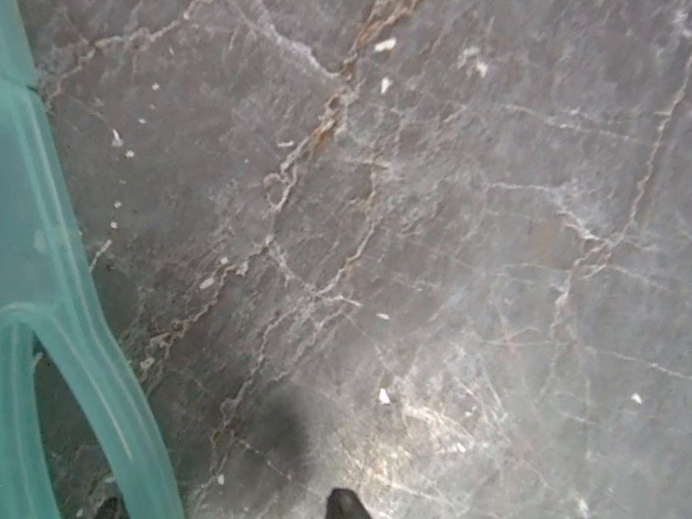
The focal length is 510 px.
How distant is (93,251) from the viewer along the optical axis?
0.090m

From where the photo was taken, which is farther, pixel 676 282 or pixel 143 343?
pixel 676 282

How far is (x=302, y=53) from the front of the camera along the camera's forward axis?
0.097 meters

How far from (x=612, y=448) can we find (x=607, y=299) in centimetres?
3.0

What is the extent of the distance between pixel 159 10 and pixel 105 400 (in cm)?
7.2

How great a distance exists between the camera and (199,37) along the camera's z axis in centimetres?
9.1

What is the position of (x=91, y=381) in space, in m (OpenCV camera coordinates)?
(-0.051, 0.023, 0.093)

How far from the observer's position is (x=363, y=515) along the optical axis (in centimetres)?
9.3

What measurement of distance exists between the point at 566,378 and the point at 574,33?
65 mm

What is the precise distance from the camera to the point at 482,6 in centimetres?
10.5

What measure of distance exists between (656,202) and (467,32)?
5.1cm

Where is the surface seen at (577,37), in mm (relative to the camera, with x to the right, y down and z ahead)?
(43, -41, 111)

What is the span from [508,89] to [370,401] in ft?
0.211

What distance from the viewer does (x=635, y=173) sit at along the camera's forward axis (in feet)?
0.386

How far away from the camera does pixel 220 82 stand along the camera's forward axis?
0.305 feet

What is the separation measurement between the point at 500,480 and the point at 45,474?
0.095m

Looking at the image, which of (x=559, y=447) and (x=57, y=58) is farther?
(x=559, y=447)

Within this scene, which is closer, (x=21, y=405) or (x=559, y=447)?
(x=21, y=405)

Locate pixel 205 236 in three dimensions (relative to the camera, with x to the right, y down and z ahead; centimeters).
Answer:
(-2.8, -0.4, 9.6)

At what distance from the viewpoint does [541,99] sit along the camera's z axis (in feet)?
0.362

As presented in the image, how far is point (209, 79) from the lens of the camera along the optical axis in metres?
0.092
